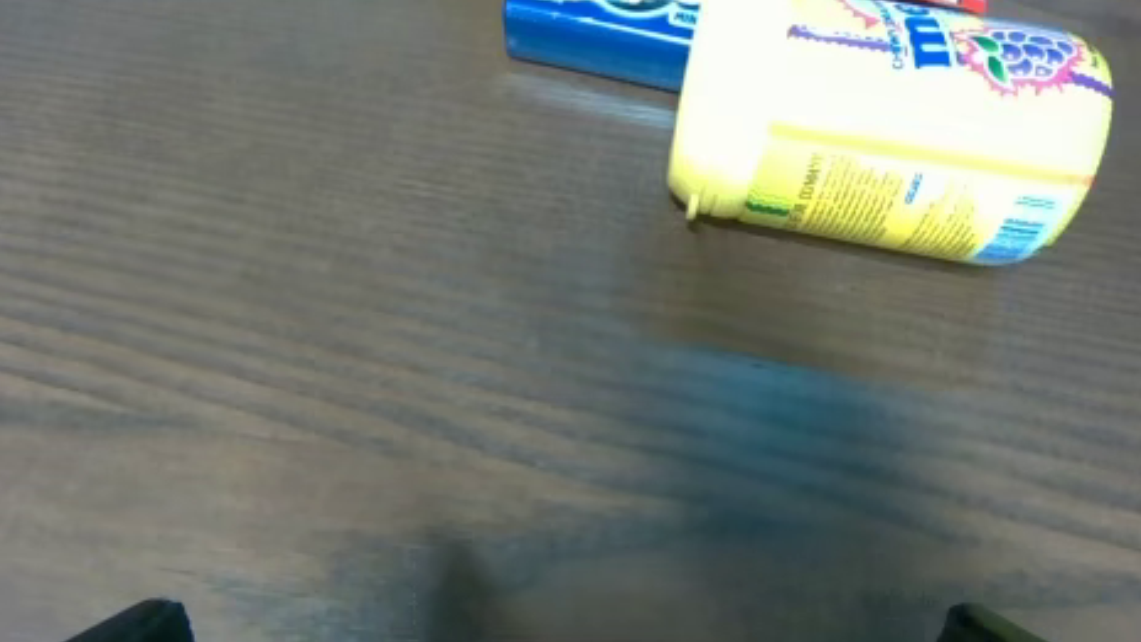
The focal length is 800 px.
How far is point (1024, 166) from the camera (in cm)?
17.3
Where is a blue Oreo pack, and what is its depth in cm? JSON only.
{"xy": [603, 1], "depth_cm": 23.0}
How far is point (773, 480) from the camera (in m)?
0.19
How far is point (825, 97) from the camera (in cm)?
17.3
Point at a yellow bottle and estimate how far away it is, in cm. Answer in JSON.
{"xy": [891, 126], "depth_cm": 17.4}
